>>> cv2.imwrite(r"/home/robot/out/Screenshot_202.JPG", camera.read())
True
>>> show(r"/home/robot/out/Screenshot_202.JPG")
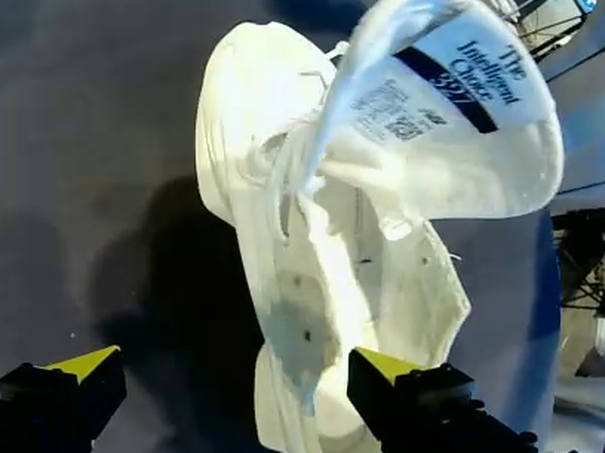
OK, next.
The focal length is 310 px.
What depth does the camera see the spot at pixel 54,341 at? 14.9 cm
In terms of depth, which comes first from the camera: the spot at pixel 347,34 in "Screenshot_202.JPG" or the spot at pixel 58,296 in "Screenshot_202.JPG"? The spot at pixel 58,296 in "Screenshot_202.JPG"
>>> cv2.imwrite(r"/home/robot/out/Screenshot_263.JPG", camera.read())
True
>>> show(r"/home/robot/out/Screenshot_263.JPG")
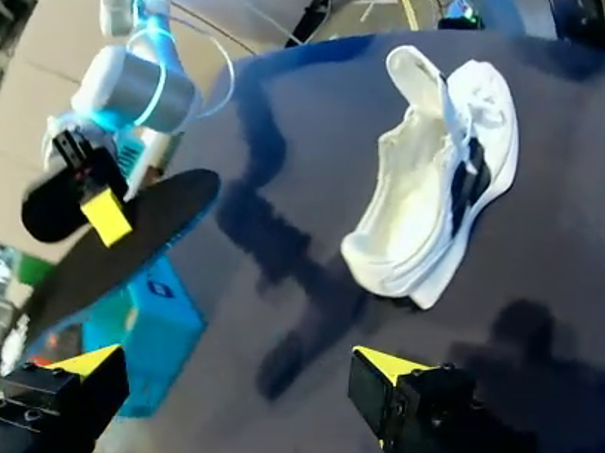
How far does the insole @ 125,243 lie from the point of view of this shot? 17.7 cm
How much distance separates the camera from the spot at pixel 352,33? 185.6 cm
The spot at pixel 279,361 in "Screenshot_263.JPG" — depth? 41.0 cm
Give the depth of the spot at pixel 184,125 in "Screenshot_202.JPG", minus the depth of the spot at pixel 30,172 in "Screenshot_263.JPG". -149.6 cm
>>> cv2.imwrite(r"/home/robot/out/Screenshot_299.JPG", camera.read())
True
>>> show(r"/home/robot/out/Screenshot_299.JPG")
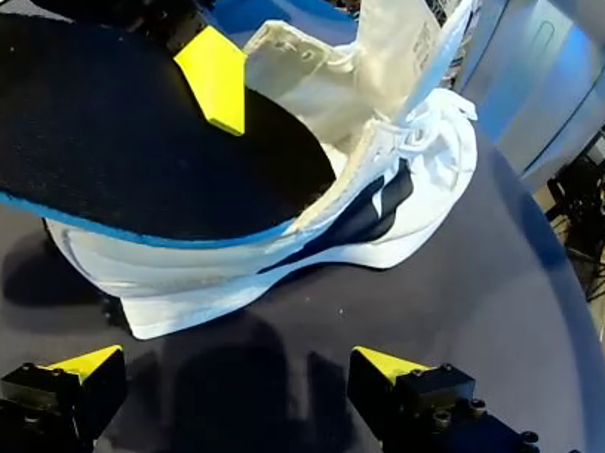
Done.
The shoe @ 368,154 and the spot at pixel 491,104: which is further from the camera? The spot at pixel 491,104
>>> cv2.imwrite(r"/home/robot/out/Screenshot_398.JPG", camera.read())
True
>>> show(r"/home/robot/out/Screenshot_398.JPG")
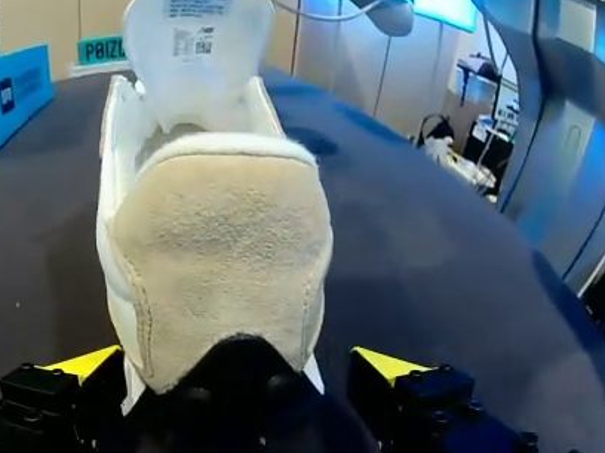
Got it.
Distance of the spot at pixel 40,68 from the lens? 41.4 cm
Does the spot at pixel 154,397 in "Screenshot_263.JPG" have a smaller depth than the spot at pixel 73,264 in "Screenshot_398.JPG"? No
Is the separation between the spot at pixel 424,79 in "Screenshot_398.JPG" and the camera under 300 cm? Yes
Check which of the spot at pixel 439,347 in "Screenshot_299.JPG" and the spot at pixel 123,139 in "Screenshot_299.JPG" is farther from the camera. The spot at pixel 439,347 in "Screenshot_299.JPG"
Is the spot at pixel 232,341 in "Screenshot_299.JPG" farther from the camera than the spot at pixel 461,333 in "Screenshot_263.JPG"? No
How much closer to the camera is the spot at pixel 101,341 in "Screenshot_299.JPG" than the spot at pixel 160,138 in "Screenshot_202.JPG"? 4.4 cm
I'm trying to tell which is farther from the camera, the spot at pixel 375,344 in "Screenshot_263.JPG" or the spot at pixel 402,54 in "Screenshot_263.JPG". The spot at pixel 375,344 in "Screenshot_263.JPG"
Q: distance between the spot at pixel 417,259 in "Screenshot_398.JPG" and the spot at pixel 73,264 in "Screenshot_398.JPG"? 25.7 cm
